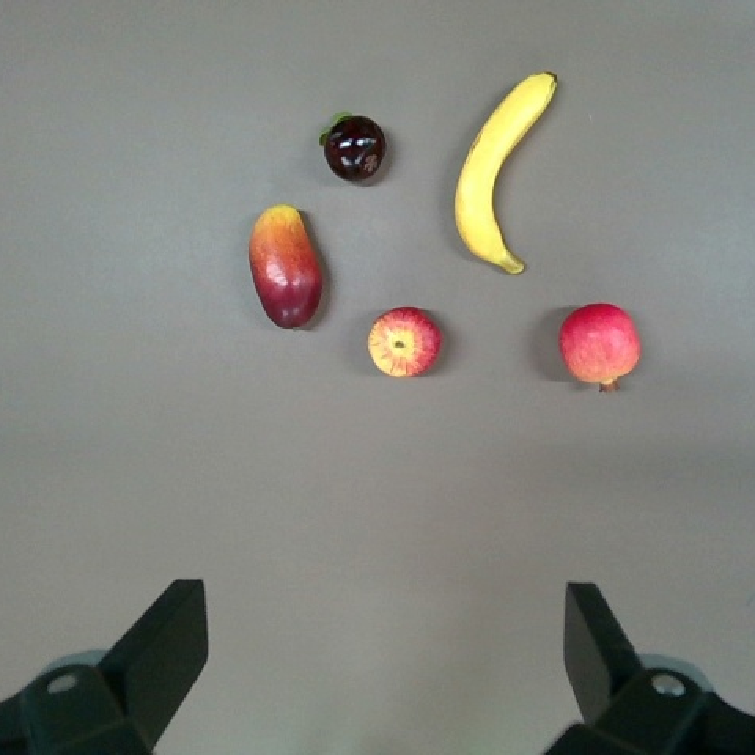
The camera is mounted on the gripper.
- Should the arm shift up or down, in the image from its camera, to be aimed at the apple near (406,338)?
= up
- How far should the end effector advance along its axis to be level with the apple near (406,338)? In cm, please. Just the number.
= 42.9
